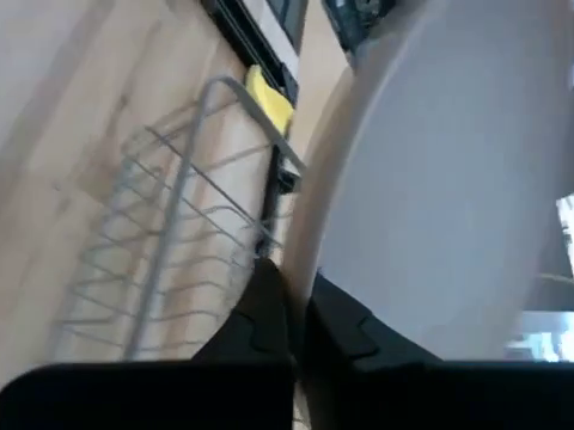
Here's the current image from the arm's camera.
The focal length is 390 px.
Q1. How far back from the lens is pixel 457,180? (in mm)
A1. 147

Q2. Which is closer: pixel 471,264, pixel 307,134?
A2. pixel 471,264

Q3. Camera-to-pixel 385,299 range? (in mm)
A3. 140

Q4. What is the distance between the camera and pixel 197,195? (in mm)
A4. 468

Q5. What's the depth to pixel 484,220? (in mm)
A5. 161

